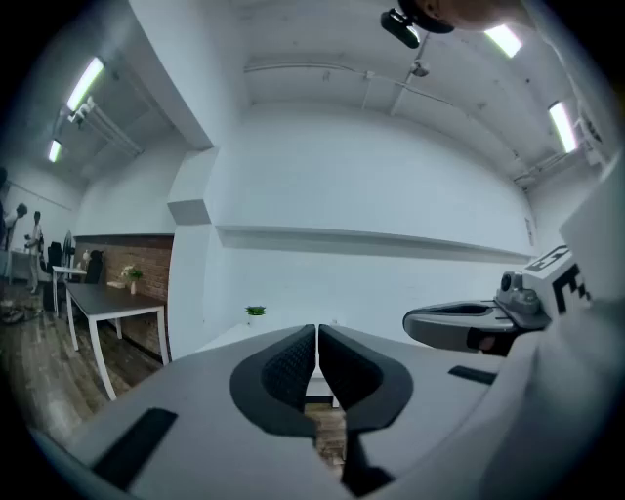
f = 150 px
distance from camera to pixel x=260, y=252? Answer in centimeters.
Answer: 116.4
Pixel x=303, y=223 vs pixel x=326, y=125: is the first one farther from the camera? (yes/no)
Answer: No
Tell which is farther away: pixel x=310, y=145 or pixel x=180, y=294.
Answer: pixel x=310, y=145
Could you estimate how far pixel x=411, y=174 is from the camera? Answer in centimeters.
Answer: 114.5
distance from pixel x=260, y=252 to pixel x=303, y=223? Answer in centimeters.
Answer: 43.7
